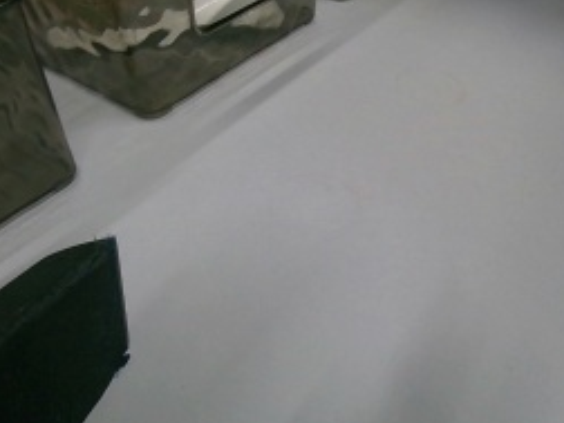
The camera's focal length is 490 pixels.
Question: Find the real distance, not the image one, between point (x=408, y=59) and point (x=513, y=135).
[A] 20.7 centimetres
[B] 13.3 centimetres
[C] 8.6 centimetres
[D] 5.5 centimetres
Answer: C

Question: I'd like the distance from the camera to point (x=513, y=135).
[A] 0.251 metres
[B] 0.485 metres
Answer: A

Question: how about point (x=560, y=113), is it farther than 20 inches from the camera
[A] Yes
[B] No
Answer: B

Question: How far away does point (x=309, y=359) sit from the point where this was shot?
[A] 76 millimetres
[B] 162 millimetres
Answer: B

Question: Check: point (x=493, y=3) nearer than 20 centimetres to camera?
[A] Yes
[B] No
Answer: B

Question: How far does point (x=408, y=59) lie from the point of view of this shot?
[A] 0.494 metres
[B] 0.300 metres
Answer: B

